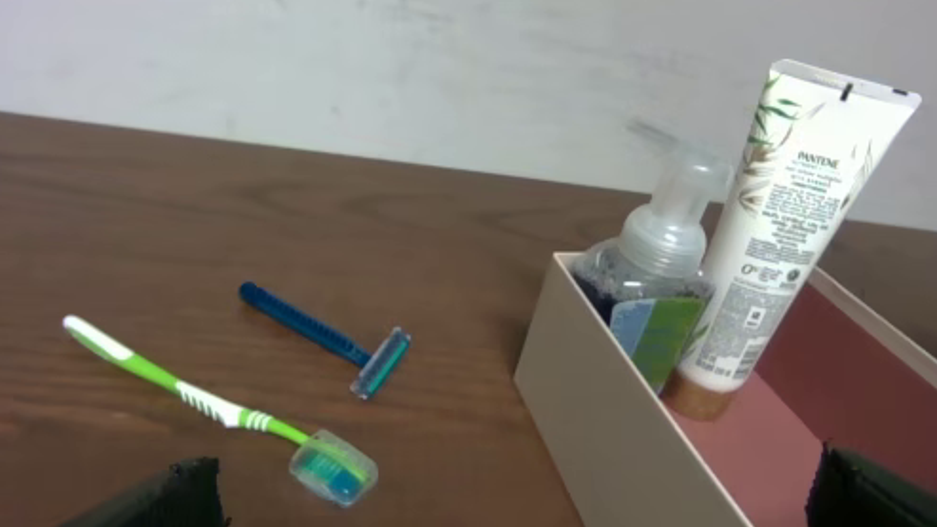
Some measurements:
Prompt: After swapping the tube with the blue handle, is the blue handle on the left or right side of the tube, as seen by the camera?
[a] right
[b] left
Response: a

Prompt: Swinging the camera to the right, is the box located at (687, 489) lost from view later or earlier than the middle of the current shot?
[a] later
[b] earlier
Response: a

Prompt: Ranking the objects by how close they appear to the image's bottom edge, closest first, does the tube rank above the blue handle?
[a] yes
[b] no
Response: b

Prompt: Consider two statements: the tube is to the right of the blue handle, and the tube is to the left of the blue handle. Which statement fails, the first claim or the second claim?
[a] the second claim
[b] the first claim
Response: a

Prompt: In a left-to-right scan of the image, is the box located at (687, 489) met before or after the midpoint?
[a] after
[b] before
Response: a

